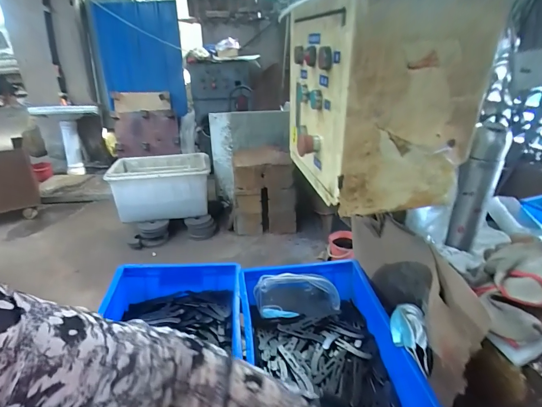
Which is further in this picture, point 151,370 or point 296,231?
point 296,231

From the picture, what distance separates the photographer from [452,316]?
0.43 metres

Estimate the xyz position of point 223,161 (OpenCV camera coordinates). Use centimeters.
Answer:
(-39.1, -34.1, 258.3)

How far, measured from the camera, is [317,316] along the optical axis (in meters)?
0.76

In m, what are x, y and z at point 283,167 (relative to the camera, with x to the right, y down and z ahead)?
(0.088, -0.249, 2.176)

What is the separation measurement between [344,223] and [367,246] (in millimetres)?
1700

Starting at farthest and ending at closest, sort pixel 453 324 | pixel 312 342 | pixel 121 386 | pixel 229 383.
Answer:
pixel 312 342, pixel 453 324, pixel 229 383, pixel 121 386

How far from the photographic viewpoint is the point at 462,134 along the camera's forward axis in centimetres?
46.1

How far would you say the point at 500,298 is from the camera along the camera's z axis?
1.510 ft

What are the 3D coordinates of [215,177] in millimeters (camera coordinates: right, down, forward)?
(-465, -219, 2643)

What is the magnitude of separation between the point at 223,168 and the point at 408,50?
2264mm

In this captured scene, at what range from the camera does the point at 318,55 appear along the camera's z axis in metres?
0.49

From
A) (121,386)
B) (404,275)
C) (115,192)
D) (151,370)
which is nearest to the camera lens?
(121,386)

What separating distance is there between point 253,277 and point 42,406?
0.65 metres

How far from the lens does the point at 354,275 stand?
0.81 m

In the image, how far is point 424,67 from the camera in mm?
402

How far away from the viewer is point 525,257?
47.8cm

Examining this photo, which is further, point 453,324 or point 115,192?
point 115,192

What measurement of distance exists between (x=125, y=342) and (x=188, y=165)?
235.9 cm

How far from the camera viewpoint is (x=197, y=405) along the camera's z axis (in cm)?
25.2

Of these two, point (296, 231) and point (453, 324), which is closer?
point (453, 324)

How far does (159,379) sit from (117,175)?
7.253ft

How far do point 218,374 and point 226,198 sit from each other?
248.9 centimetres
